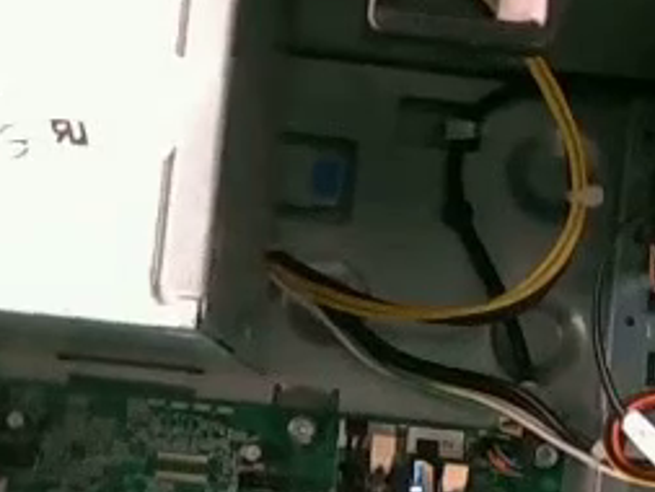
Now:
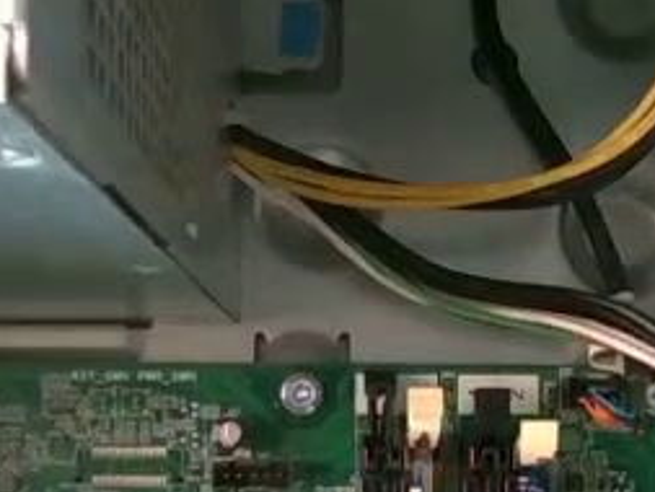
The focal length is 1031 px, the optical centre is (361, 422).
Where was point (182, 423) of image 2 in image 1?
[220, 441]
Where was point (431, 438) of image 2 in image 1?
[385, 469]
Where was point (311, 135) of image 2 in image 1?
[326, 251]
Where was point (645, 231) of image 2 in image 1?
[552, 338]
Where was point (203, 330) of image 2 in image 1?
[239, 378]
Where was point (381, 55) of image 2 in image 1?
[380, 201]
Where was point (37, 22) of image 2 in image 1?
[208, 295]
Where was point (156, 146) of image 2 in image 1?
[237, 302]
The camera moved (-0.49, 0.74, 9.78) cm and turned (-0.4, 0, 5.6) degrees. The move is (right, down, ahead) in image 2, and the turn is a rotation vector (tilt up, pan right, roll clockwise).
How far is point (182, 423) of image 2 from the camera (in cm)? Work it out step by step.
In image 1: (220, 441)
Lens distortion: small
With the camera's turn undone = (220, 441) rotated by (0.4, 0, -5.6) degrees = (222, 447)
Shift in x = 222 − 182 = 40 px
Pixels from centre = 222 − 361 = -139 px
Depth = (focal length × move right − pixels from centre × move ahead) / shift = (1031 × (-0.49) − (-139) × 9.78) / 40 = (-505.19 − (-1359.42)) / 40 = 854.23 / 40 = 21.4 cm
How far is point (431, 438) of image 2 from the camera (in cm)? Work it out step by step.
In image 1: (385, 469)
Lens distortion: small
With the camera's turn undone = (385, 469) rotated by (0.4, 0, -5.6) degrees = (389, 459)
Shift in x = 389 − 431 = -42 px
Pixels from centre = 389 − 361 = 28 px
Depth = (focal length × move right − pixels from centre × move ahead) / shift = (1031 × (-0.49) − 28 × 9.78) / (-42) = (-505.19 − 273.84) / (-42) = -779.03 / (-42) = 18.5 cm
